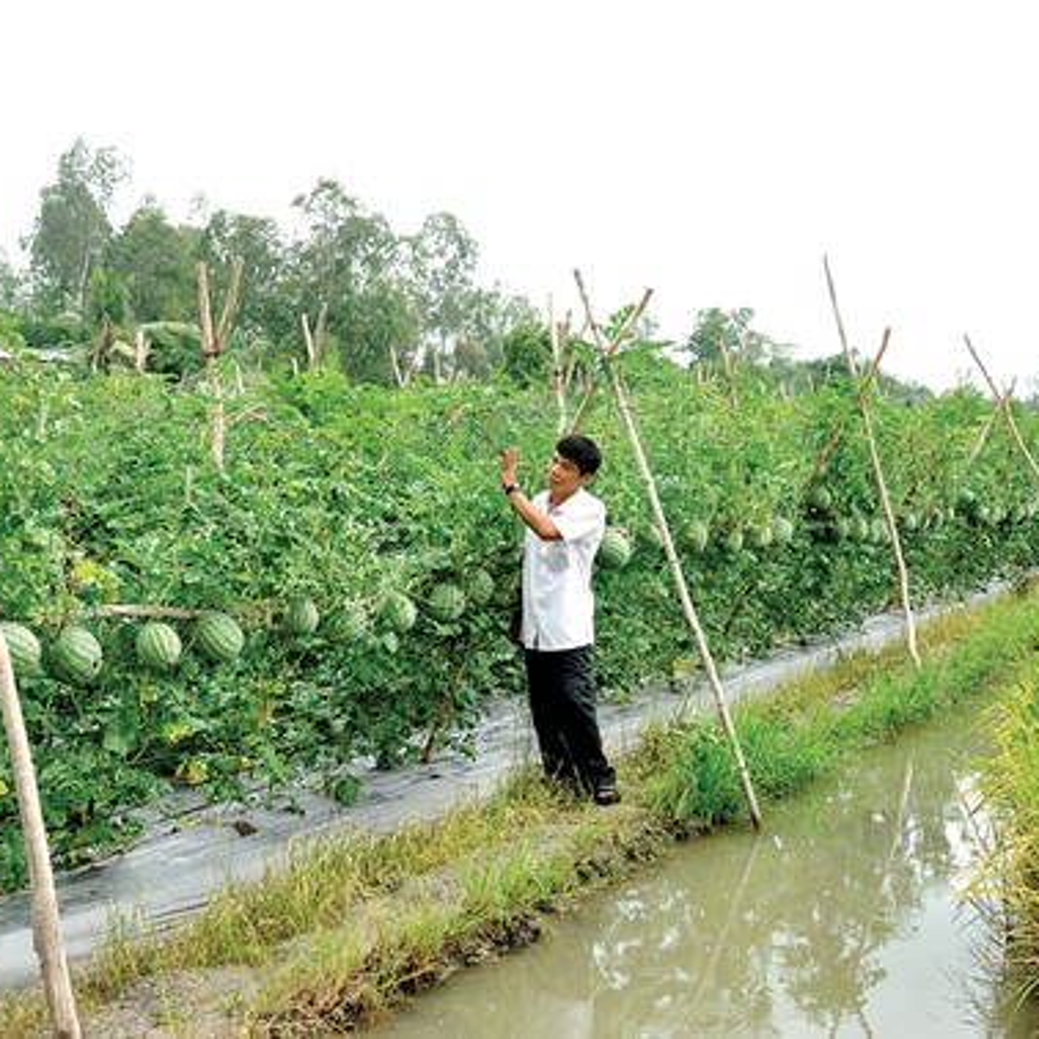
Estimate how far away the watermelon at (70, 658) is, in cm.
349.4
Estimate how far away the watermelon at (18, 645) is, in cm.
328.1
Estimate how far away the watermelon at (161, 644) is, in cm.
376.8
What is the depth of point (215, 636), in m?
3.99
